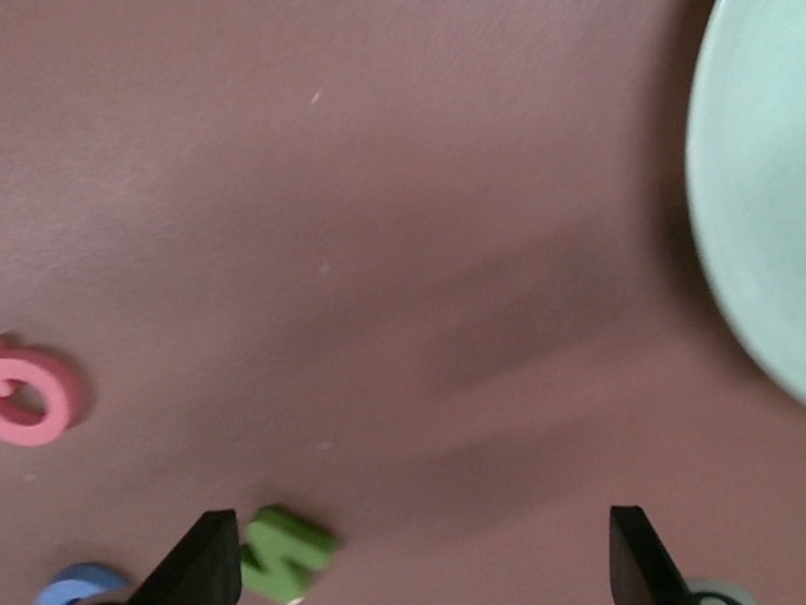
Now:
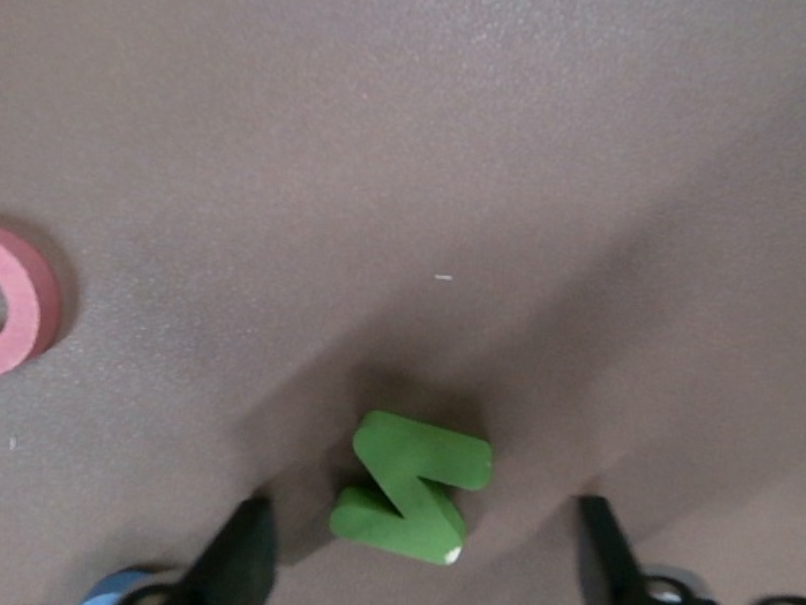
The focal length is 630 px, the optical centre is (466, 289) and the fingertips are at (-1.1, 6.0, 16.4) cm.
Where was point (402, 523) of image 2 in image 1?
[269, 579]
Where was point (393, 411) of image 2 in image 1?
[280, 509]
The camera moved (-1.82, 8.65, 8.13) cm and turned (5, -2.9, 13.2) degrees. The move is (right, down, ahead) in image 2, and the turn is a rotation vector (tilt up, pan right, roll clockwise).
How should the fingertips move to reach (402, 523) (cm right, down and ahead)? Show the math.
Match in image 1: (269, 579)
Lens distortion: small
With the camera's turn undone = (269, 579) rotated by (-5, 2.9, -13.2) degrees = (375, 680)
Disparity in y = 680 - 523 = 157 px
Pixels from centre = 680 - 289 = 391 px
Depth = (focal length * move down - pixels from centre * move ahead) / disparity = (630 * 8.65 - 391 * 8.13) / 157 = (5449.5 - 3178.83) / 157 = 2270.67 / 157 = 14.5 cm
Right of the camera = (x - centre x) * depth / focal length = (402 - 466) * 14.5 / 630 = -1.5 cm
Down from the camera = (y - centre y) * depth / focal length = (523 - 289) * 14.5 / 630 = 5.4 cm
From the fingertips = (right, down, depth) - fingertips = (-1.5, 5.4, 14.5) - (-1.1, 6.0, 16.4) = (-0.4, -0.6, -1.9) cm
Would closing now pinch that exact spot? yes
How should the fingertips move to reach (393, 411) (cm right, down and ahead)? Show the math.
Match in image 1: (280, 509)
Lens distortion: small
With the camera's turn undone = (280, 509) rotated by (-5, 2.9, -13.2) degrees = (370, 604)
Disparity in y = 604 - 411 = 193 px
Pixels from centre = 604 - 289 = 315 px
Depth = (focal length * move down - pixels from centre * move ahead) / disparity = (630 * 8.65 - 315 * 8.13) / 193 = (5449.5 - 2560.95) / 193 = 2888.55 / 193 = 15.0 cm
Right of the camera = (x - centre x) * depth / focal length = (393 - 466) * 15.0 / 630 = -1.7 cm
Down from the camera = (y - centre y) * depth / focal length = (411 - 289) * 15.0 / 630 = 2.9 cm
From the fingertips = (right, down, depth) - fingertips = (-1.7, 2.9, 15.0) - (-1.1, 6.0, 16.4) = (-0.6, -3.1, -1.4) cm
Would closing now pinch that exact spot? no
